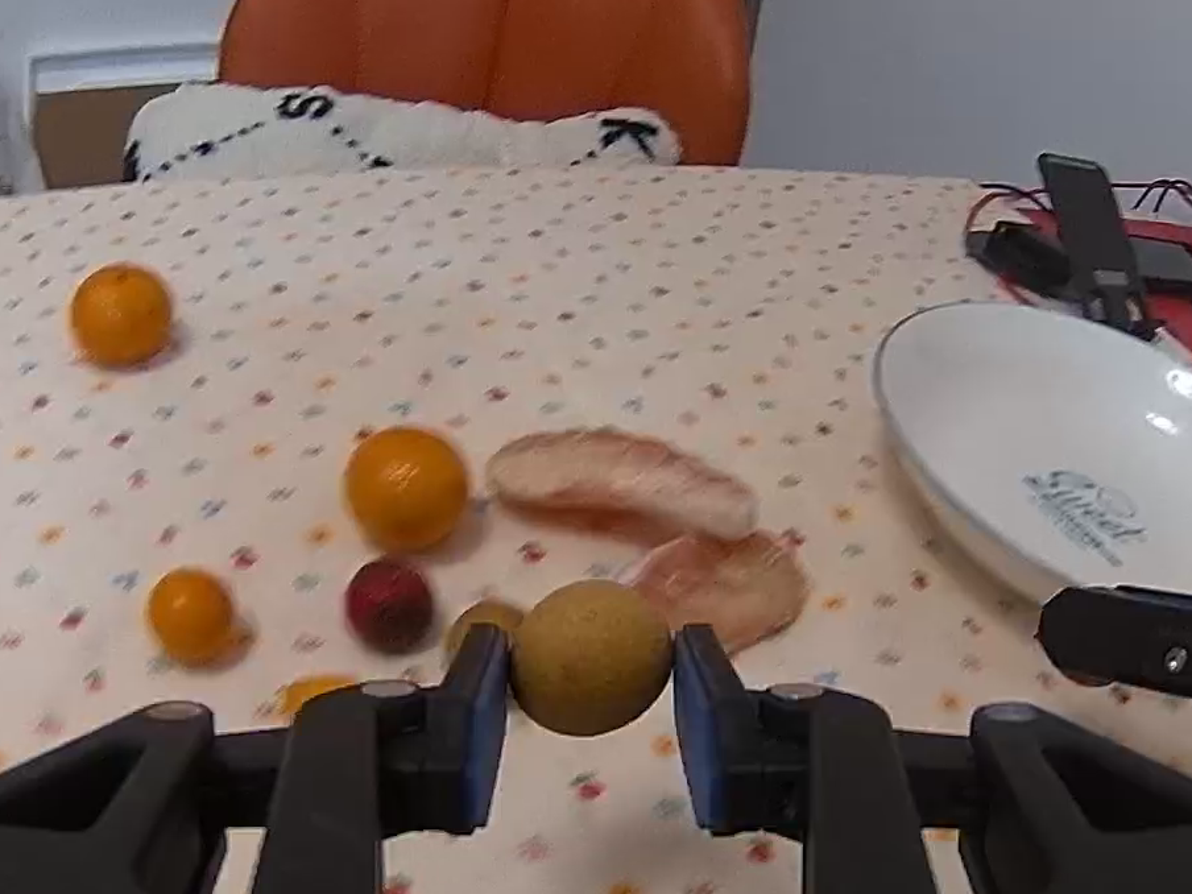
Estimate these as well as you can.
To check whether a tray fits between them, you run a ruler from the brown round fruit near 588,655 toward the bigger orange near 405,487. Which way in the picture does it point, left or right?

left

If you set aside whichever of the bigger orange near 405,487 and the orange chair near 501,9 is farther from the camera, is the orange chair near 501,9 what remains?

no

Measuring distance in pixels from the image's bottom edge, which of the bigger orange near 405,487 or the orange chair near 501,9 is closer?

the bigger orange

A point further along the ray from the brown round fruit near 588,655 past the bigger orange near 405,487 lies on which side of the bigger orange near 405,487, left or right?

left

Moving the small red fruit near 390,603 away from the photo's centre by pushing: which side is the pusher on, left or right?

right

